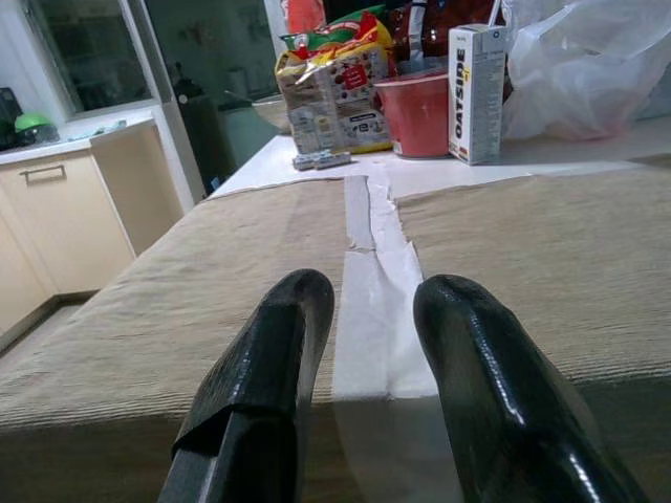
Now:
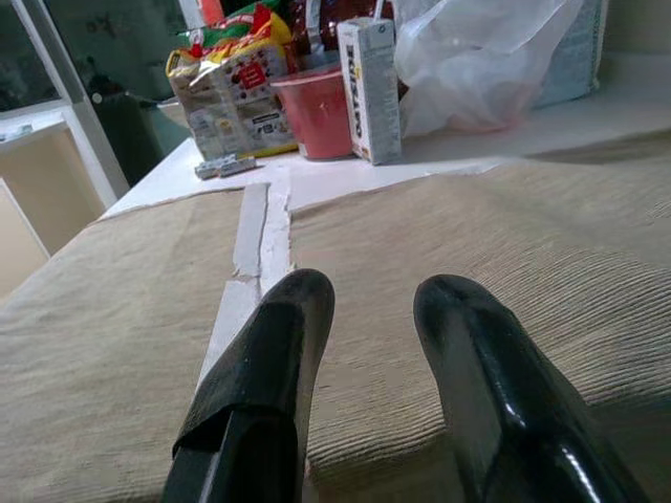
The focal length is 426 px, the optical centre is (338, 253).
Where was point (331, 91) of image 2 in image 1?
[434, 93]
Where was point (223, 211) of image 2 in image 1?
[328, 196]
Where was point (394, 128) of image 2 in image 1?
[495, 131]
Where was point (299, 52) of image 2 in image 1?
[397, 58]
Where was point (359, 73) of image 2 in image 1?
[467, 76]
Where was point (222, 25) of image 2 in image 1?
[326, 31]
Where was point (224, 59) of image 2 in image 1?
[330, 60]
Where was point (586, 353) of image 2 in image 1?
out of view
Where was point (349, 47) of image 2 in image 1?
[460, 51]
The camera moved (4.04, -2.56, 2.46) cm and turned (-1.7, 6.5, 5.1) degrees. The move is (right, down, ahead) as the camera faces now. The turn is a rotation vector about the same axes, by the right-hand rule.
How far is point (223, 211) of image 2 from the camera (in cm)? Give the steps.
Same point in image 1: (328, 196)
Lens distortion: small
With the camera's turn undone = (328, 196) rotated by (1.7, -6.5, -5.1) degrees = (274, 186)
Disparity in x = 274 - 223 = 51 px
Pixels from centre = 274 - 338 = -64 px
Depth = (focal length · move right - pixels from centre · move ahead) / disparity = (426 · 4.04 - (-64) · 2.46) / 51 = (1721.04 - (-157.44)) / 51 = 1878.48 / 51 = 36.8 cm
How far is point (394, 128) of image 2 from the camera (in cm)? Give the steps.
Same point in image 1: (495, 131)
Lens distortion: small
With the camera's turn undone = (495, 131) rotated by (1.7, -6.5, -5.1) degrees = (432, 110)
Disparity in x = 432 - 394 = 38 px
Pixels from centre = 432 - 338 = 94 px
Depth = (focal length · move right - pixels from centre · move ahead) / disparity = (426 · 4.04 - 94 · 2.46) / 38 = (1721.04 - 231.24) / 38 = 1489.8 / 38 = 39.2 cm
